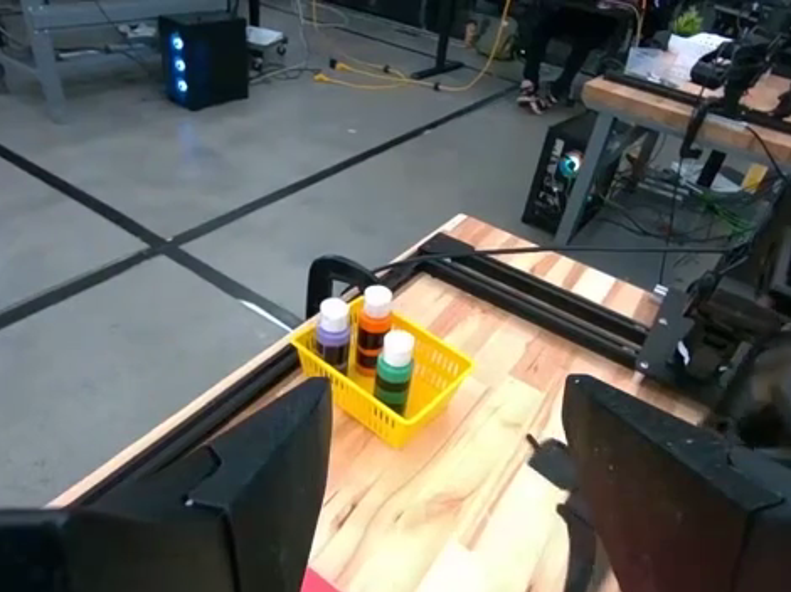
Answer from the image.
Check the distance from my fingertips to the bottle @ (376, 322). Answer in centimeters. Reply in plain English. roughly 43.4 centimeters
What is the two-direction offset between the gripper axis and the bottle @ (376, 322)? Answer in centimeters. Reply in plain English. You'd move 4.3 centimeters to the left and 14.3 centimeters down.
